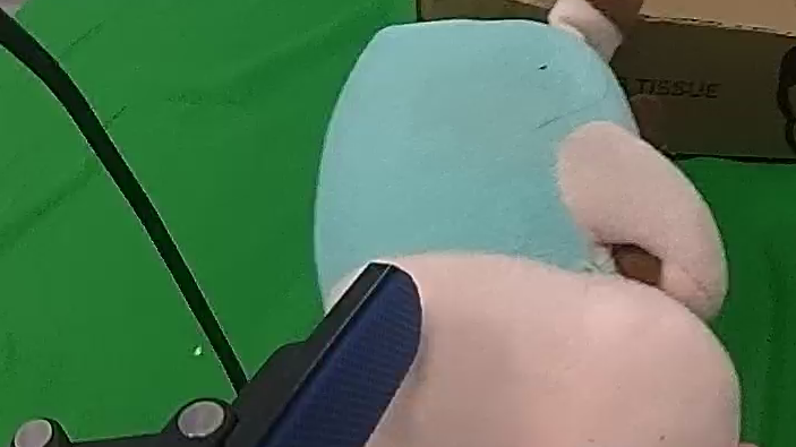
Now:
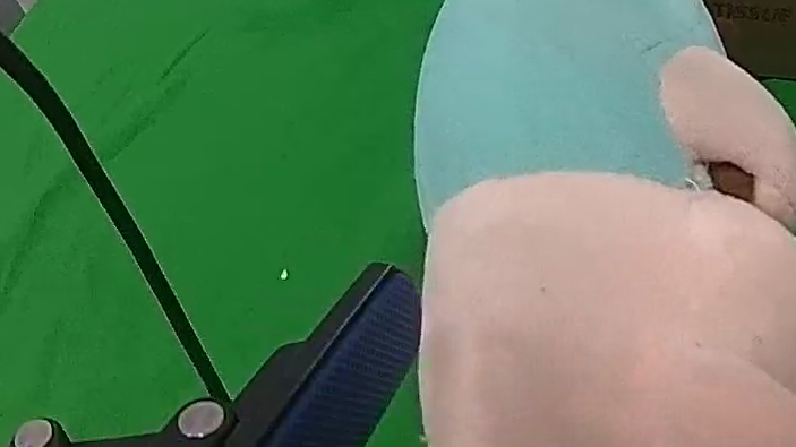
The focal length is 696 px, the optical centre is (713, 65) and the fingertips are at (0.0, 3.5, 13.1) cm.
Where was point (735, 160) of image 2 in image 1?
[639, 242]
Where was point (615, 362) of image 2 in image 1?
out of view
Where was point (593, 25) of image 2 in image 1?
[493, 99]
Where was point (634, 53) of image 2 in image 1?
[532, 129]
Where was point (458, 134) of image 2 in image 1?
[353, 212]
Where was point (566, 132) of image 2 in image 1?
[460, 212]
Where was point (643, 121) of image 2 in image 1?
[539, 201]
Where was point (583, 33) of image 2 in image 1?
[483, 108]
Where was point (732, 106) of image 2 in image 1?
[636, 185]
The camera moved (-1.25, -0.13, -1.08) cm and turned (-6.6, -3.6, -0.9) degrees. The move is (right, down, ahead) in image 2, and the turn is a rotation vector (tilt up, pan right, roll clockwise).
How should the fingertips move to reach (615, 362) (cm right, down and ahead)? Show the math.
Same point in image 1: out of view, so can't triangulate
Depth ~ 11.7 cm
Right of the camera ~ -1.8 cm
Down from the camera ~ 5.4 cm
Offset = (right, down, depth) - fingertips = (-1.8, 5.4, 11.7) - (0.0, 3.5, 13.1) = (-1.8, 1.9, -1.4) cm
Would closing now pinch that exact spot? maybe
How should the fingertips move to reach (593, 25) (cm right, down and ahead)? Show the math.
Same point in image 1: (493, 99)
Lens distortion: too large to triangulate
Depth ~ 16.6 cm
Right of the camera = (x - centre x) * depth / focal length = (593 - 713) * 16.6 / 696 = -2.9 cm
Down from the camera = (y - centre y) * depth / focal length = (25 - 65) * 16.6 / 696 = -1.0 cm
Offset = (right, down, depth) - fingertips = (-2.9, -1.0, 16.6) - (0.0, 3.5, 13.1) = (-2.9, -4.5, 3.5) cm
Would closing now pinch that exact spot? no
